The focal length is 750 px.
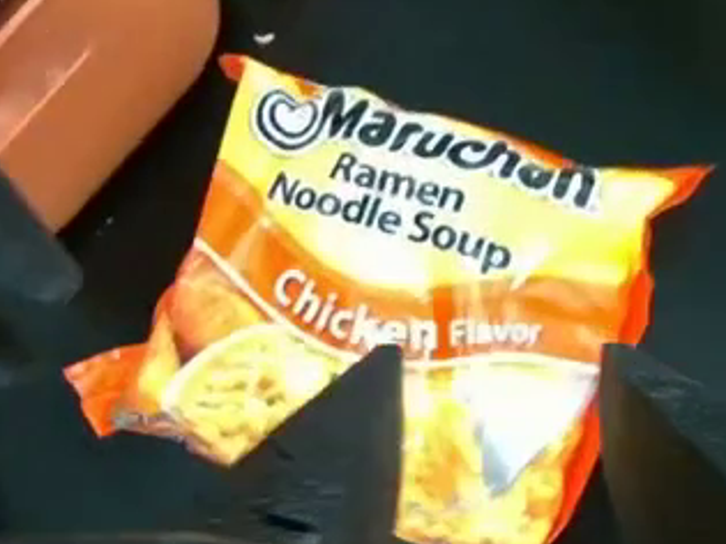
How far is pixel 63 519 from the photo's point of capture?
238 mm

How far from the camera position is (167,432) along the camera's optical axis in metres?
0.20

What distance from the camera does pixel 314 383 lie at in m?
0.18

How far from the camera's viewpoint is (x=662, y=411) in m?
0.08

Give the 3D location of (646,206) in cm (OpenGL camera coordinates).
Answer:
(6.9, 1.6, -17.7)

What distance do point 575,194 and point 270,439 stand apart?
0.12m

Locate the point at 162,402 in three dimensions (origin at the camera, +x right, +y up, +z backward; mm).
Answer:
(-48, -32, -191)

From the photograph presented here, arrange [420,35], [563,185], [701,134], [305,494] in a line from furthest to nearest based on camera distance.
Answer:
[420,35], [701,134], [563,185], [305,494]

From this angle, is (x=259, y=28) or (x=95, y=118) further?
(x=259, y=28)

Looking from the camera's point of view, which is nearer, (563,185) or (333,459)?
(333,459)

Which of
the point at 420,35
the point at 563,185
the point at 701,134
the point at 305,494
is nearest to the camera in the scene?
the point at 305,494

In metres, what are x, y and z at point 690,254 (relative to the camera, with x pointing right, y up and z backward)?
(0.090, 0.005, -0.198)

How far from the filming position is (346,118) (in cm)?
20.1

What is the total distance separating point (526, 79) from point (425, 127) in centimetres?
4.8

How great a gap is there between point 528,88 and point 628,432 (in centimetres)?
15.2

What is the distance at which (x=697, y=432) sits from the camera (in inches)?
2.94

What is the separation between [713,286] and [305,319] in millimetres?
109

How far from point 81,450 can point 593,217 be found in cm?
16.9

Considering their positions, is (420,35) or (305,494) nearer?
(305,494)

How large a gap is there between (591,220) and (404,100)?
81 mm

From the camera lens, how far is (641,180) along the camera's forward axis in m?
0.18

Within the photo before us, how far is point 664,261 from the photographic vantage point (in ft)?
0.66

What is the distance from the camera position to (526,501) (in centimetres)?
17.0
